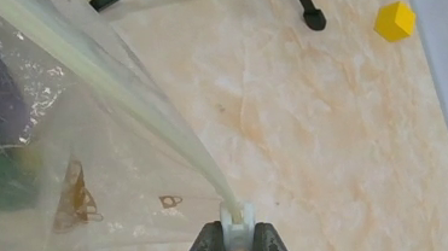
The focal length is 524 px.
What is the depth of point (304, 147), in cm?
43.5
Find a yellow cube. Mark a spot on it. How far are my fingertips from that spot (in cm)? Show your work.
Where the fingertips would meet: at (242, 233), depth ≈ 14.9 cm
Yellow cube: at (394, 21), depth ≈ 48.5 cm
Ahead = object depth - fingertip depth = 48.5 - 14.9 = 33.6 cm
Right of the fingertips ≈ 13.2 cm
Down from the fingertips ≈ -15.1 cm
Straight-line distance = √(ahead² + right² + down²) = √(33.6² + 13.2² + (-15.1)²) = 39.1 cm
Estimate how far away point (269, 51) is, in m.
0.422
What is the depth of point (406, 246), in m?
0.499
